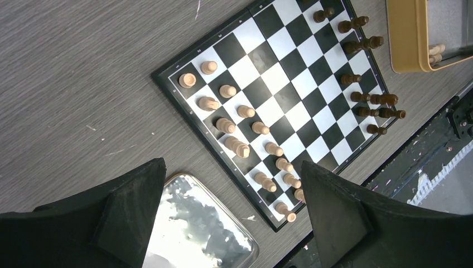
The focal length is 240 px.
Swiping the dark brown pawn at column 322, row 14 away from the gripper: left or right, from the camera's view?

right

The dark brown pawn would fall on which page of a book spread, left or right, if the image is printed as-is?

right

